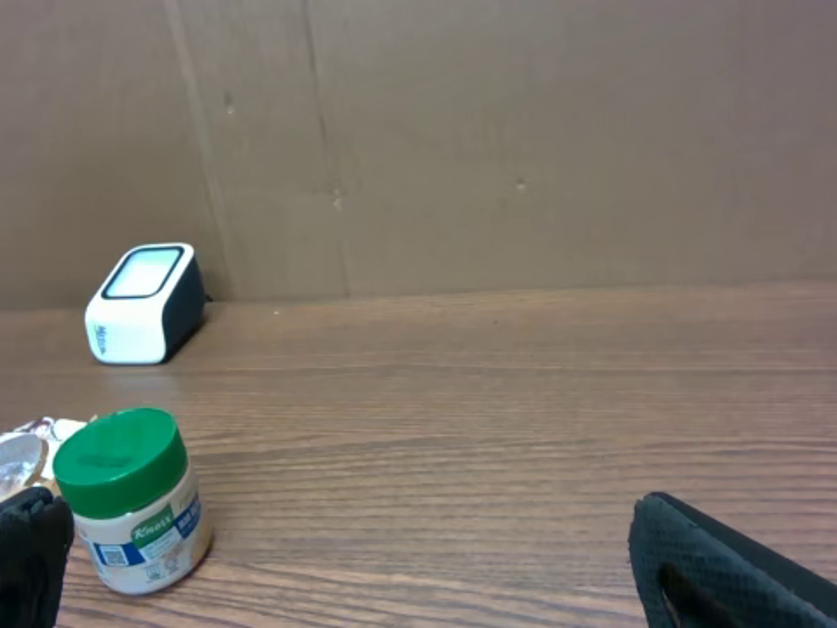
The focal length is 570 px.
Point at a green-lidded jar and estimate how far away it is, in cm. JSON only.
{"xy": [124, 473], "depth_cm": 28.3}
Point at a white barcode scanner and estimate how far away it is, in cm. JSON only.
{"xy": [143, 316], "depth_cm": 55.5}
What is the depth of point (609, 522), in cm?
31.9
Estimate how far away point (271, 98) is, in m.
0.590
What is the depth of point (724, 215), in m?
0.545
